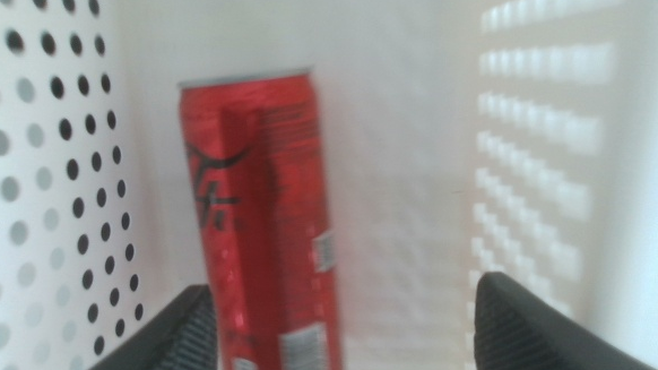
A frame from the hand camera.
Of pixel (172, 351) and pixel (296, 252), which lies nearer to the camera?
pixel (172, 351)
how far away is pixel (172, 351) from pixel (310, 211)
around 109mm
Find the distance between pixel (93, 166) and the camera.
around 209mm
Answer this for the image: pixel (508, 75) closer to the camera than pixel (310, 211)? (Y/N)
N
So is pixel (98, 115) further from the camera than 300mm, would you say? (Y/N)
N
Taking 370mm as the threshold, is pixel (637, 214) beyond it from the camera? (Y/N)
N
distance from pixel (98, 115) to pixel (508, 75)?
around 176mm
